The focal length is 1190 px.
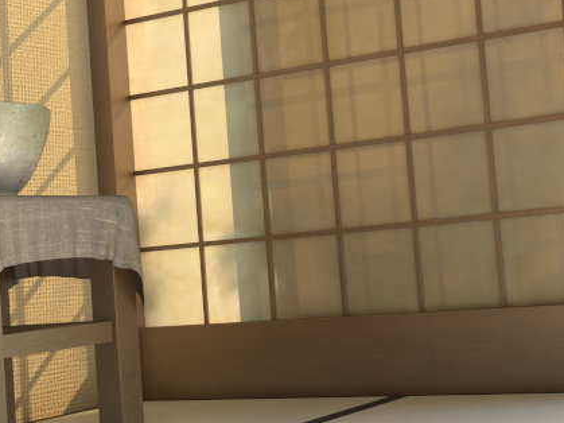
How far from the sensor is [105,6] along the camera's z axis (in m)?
3.93

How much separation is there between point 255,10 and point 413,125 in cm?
67

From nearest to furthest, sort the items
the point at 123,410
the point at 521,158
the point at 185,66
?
the point at 123,410 < the point at 521,158 < the point at 185,66

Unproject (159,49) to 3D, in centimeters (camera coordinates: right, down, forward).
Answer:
(-39, -53, 392)

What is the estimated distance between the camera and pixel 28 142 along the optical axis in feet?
9.62

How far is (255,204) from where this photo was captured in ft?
12.2

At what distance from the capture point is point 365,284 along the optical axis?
11.5 ft

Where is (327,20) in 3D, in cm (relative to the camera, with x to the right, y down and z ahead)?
(14, -57, 356)

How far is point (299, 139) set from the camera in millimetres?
3622

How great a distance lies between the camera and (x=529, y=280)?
3206 mm

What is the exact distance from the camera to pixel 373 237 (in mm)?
3481

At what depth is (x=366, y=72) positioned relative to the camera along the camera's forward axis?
3488 mm

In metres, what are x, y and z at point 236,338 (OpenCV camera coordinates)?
(-0.14, 0.39, 3.70)

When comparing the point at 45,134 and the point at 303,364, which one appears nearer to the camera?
the point at 45,134

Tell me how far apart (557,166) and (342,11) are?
826 millimetres

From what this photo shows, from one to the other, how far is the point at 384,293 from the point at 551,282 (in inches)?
20.4

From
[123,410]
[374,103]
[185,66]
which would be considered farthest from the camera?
[185,66]

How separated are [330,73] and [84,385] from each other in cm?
124

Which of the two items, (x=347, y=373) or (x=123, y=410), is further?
(x=347, y=373)

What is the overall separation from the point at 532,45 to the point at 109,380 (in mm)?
1412

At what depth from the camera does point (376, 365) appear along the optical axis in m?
3.42

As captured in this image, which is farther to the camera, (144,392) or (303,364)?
(144,392)

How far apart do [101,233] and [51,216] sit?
0.55 ft
